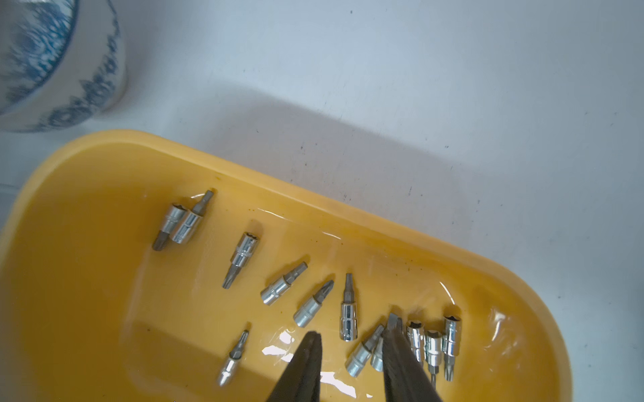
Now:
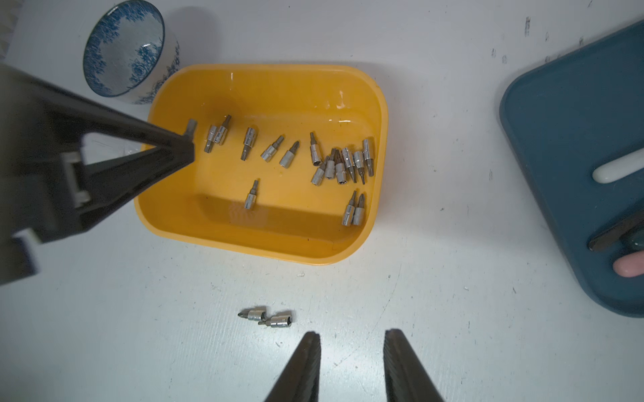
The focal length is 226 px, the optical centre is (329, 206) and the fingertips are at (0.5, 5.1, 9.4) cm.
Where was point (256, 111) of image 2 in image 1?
[262, 202]
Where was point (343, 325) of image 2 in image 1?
out of view
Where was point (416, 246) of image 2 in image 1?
out of view
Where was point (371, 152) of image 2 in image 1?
[455, 344]
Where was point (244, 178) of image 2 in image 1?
[223, 317]
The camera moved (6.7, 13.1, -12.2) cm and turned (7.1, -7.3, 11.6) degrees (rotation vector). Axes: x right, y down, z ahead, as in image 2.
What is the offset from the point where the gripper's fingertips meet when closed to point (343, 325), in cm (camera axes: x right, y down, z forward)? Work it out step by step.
In image 1: out of view, so can't triangulate
Depth ≈ 23.2 cm
Right of the camera ≈ 1.4 cm
Down from the camera ≈ 11.4 cm
Offset = (right, down, depth) − fingertips = (1.4, 11.4, 23.2) − (0.5, 5.1, 9.4) = (0.9, 6.3, 13.8) cm
Is that point where the fingertips would close? no
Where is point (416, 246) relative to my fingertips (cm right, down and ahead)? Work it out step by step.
In image 1: out of view, so can't triangulate
Depth ≈ 23.1 cm
Right of the camera ≈ 8.8 cm
Down from the camera ≈ 3.8 cm
Offset = (right, down, depth) − fingertips = (8.8, 3.8, 23.1) − (0.5, 5.1, 9.4) = (8.3, -1.3, 13.7) cm
Is that point where the fingertips would close? no
